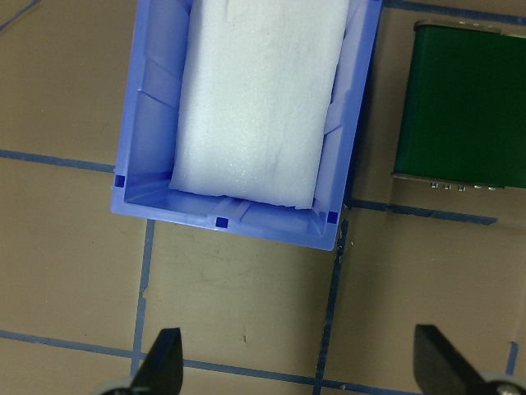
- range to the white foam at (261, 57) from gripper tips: 13 in.
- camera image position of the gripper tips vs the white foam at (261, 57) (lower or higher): Lower.
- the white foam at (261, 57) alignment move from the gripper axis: Left by 1 in; up by 7 in.
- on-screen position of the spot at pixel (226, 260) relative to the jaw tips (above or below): Above.
